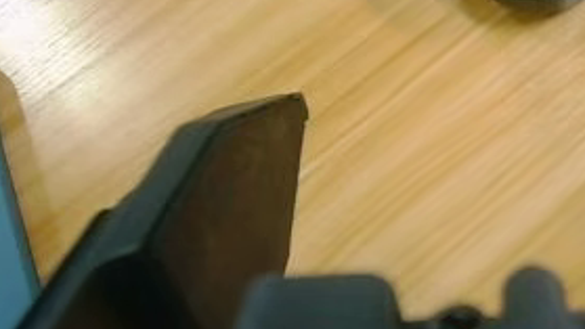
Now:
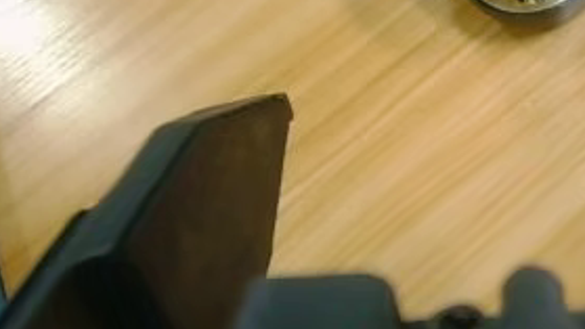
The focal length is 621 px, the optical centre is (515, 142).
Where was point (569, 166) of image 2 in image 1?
[571, 144]
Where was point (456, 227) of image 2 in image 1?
[463, 201]
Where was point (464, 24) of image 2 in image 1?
[472, 9]
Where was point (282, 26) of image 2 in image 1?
[297, 11]
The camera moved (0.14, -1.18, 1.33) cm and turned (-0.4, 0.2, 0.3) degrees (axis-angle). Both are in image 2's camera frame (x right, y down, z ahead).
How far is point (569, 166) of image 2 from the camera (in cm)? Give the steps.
Match in image 1: (571, 144)
Lens distortion: small
Corrected for the turn = (571, 144) rotated by (0.4, -0.2, -0.3) degrees = (569, 139)
Disparity in y = 139 - 166 = -27 px
Pixels from centre = 139 - 142 = -3 px
Depth = (focal length * move down - pixels from centre * move ahead) / disparity = (621 * (-1.18) - (-3) * 1.33) / (-27) = (-732.78 - (-3.99)) / (-27) = -728.79 / (-27) = 27.0 cm
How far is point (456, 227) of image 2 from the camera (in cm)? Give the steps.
Match in image 1: (463, 201)
Lens distortion: small
Corrected for the turn = (463, 201) rotated by (0.4, -0.2, -0.3) degrees = (461, 197)
Disparity in y = 197 - 227 = -30 px
Pixels from centre = 197 - 142 = 55 px
Depth = (focal length * move down - pixels from centre * move ahead) / disparity = (621 * (-1.18) - 55 * 1.33) / (-30) = (-732.78 - 73.15) / (-30) = -805.93 / (-30) = 26.9 cm
